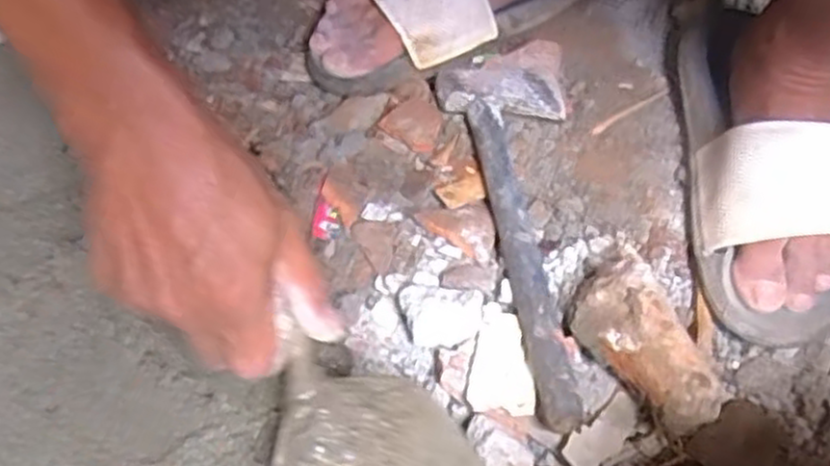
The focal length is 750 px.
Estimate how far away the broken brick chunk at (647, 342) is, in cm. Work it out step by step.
Edges: (590, 272), (705, 424)
Actual size across the line of sight: about 11.0 cm
Size in the image = sqrt((705 - 590)^2 + (424 - 272)^2) = 191 px
Distance = focal length * actual size / size in the image = 750 * 11.0 / 191 = 43.2 cm
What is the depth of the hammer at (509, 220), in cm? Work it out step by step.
Edges: (467, 65), (580, 424)
Actual size across the line of sight: about 24.9 cm
Size in the image = sqrt((580 - 467)^2 + (424 - 65)^2) = 376 px
Distance = focal length * actual size / size in the image = 750 * 24.9 / 376 = 49.7 cm
